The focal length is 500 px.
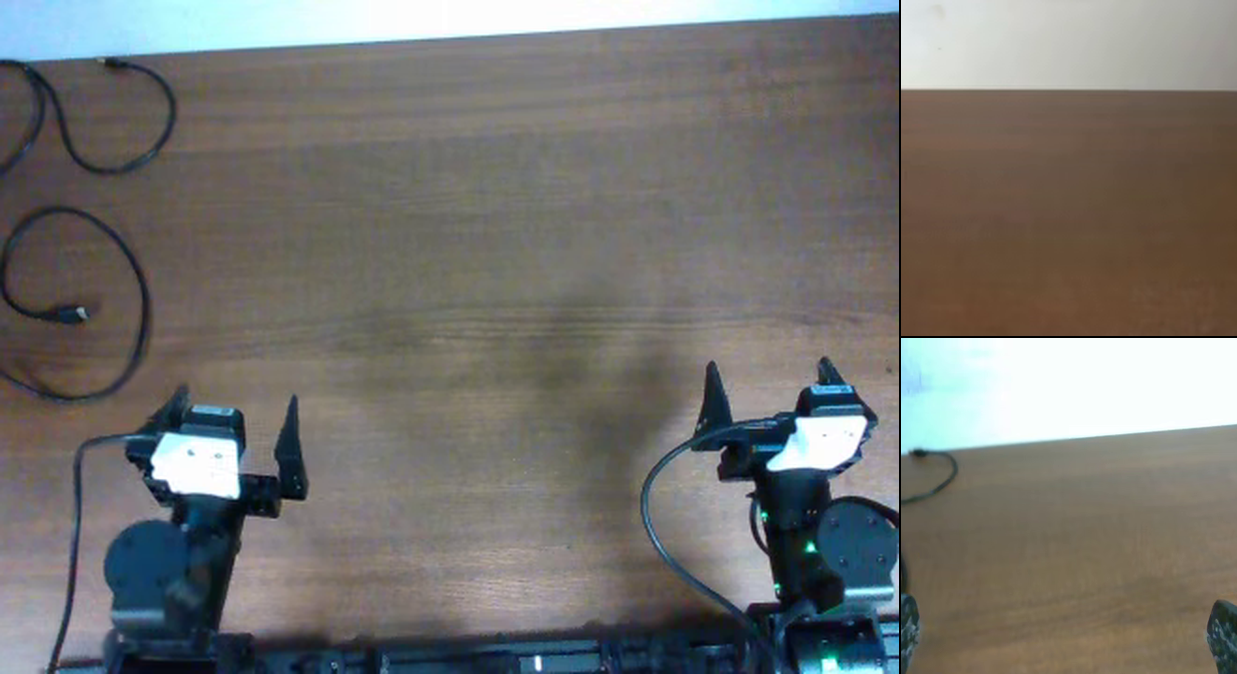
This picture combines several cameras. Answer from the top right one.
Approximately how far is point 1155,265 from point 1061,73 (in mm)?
318

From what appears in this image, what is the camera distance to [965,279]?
1.142 feet

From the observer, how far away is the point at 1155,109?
602 millimetres

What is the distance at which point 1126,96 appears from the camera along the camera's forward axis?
630 mm

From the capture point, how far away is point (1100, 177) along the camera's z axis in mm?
469

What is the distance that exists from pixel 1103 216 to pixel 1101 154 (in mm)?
101

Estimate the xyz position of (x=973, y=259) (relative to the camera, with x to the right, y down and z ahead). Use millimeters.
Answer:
(-71, 67, 366)

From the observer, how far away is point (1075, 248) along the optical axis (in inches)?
15.11

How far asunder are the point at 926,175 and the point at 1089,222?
15.8 centimetres

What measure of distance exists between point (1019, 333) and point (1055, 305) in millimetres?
33

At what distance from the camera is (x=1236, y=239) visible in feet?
1.33

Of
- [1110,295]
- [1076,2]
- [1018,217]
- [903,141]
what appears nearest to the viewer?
[1110,295]

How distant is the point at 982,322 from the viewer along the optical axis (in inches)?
12.44

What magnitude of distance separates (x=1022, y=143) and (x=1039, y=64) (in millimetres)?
138

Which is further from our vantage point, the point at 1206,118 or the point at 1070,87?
the point at 1070,87

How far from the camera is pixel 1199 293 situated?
0.35 metres

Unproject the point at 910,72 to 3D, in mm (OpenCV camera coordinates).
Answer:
(-192, -117, 593)

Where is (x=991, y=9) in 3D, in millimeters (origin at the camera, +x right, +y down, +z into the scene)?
(-90, -182, 569)

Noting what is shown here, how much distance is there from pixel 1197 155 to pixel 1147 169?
60mm

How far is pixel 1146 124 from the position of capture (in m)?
0.57

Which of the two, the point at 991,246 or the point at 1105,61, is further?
the point at 1105,61

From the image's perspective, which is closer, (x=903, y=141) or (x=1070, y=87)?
(x=903, y=141)

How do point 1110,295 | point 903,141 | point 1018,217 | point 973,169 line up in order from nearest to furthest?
point 1110,295
point 1018,217
point 973,169
point 903,141
